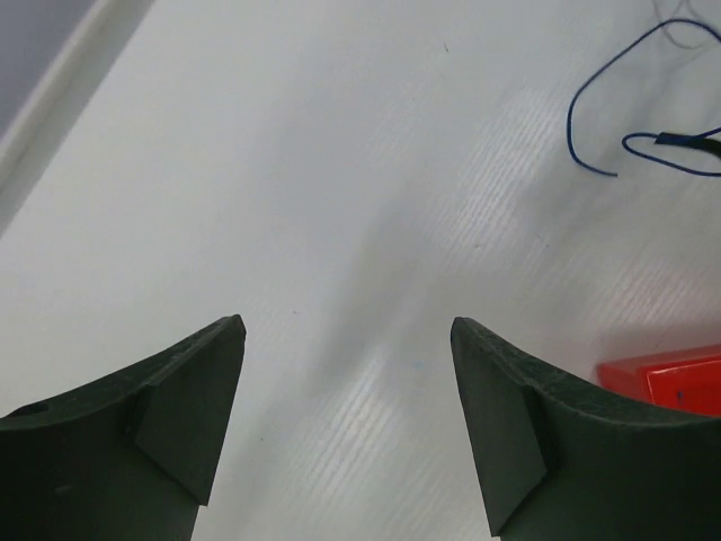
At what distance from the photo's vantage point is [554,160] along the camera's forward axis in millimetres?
254

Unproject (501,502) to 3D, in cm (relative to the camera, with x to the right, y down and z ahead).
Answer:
(3.1, 5.1, 9.8)

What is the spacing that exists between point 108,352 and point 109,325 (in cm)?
1.8

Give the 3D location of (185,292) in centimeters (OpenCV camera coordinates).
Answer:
(-11.5, 1.0, 28.2)

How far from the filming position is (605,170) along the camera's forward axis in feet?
0.82

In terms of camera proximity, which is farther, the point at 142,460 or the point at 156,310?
the point at 156,310

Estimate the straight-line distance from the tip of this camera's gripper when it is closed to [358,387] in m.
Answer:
0.12

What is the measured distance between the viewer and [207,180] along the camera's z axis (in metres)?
0.29

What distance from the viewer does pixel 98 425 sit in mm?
69

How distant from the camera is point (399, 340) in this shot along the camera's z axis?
0.26 metres

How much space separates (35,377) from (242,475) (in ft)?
0.52

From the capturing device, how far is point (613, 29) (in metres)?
0.26

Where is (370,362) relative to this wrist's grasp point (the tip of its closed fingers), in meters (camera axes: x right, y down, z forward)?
(0.010, 0.034, 0.110)

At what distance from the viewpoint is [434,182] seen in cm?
26.4

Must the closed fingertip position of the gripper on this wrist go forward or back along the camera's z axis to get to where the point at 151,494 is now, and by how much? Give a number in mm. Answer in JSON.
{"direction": "back", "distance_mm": 63}

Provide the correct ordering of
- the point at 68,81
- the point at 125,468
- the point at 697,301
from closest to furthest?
1. the point at 125,468
2. the point at 697,301
3. the point at 68,81

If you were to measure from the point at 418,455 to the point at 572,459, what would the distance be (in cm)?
20.0

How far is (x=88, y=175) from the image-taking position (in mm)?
302

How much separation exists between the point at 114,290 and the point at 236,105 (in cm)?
14.6

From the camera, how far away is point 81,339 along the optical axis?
0.955 ft

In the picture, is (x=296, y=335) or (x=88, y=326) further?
(x=88, y=326)

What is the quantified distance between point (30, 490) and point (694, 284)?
0.29 m

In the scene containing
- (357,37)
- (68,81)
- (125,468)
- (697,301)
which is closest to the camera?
(125,468)

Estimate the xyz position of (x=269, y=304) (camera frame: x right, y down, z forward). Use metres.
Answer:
(-0.058, 0.017, 0.272)

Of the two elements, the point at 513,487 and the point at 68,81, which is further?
the point at 68,81

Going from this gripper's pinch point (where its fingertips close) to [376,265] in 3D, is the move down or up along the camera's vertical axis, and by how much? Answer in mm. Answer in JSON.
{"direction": "up", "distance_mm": 23}

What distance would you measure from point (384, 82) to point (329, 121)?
0.04 metres
